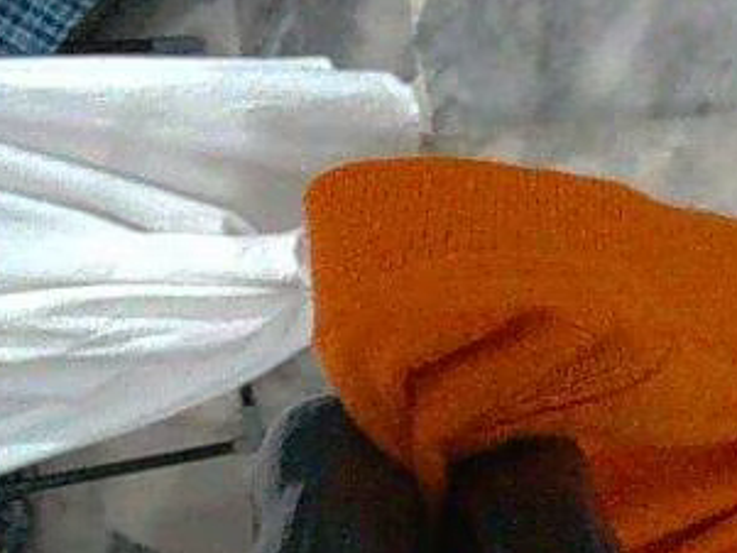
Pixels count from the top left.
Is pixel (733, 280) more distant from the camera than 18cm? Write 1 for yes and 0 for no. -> 0
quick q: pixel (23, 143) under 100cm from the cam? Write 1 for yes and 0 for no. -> 1
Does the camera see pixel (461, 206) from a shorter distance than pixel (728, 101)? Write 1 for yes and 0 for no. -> 1
